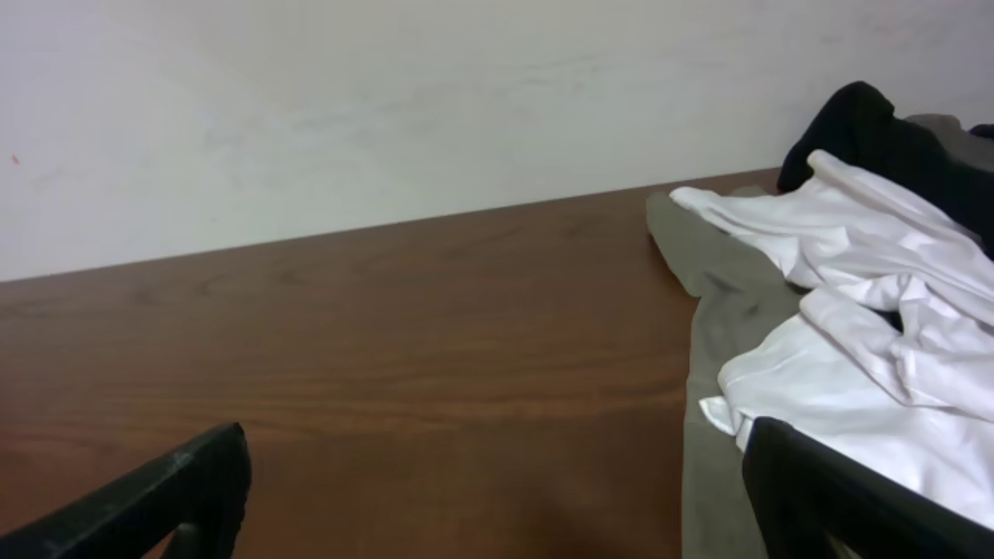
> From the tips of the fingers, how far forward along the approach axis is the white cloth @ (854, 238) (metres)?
0.263 meters
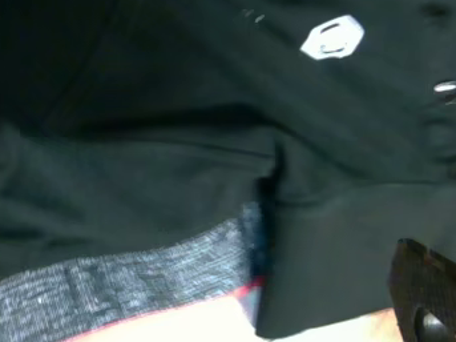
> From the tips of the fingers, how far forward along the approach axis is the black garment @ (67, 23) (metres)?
0.094 meters
